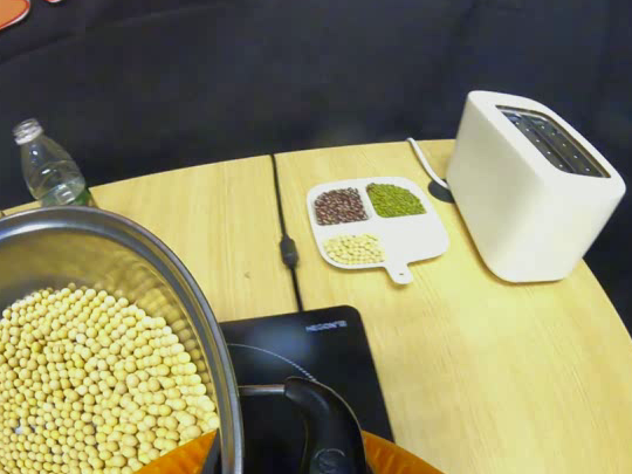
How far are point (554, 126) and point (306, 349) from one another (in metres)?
0.447

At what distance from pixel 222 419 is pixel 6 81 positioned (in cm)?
63.6

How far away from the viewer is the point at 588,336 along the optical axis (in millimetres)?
341

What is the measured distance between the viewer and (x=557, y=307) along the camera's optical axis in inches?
14.69

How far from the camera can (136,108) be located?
1.690ft

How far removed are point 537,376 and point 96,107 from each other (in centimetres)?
71.5

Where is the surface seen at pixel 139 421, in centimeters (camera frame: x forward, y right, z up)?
(15.3, -8.8, -10.5)

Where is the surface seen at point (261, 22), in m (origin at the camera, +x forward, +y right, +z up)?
(0.447, -0.065, 0.346)

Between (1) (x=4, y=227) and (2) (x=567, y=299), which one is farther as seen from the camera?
(2) (x=567, y=299)

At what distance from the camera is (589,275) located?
0.408 m

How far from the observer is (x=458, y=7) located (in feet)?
1.521

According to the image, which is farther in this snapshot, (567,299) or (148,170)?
(148,170)

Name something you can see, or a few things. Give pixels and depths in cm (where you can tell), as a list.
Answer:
- black induction cooktop (318, 356): 29.8 cm
- pot (27, 261): 19.1 cm
- white toaster (537, 185): 30.9 cm
- black cable (287, 242)

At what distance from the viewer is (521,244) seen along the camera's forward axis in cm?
35.5

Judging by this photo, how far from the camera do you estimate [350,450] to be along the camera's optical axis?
104 millimetres

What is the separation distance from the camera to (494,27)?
1.634 feet

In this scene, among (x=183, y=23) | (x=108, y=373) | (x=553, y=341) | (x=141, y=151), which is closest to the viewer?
(x=108, y=373)

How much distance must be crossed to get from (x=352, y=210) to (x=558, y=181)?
0.874ft
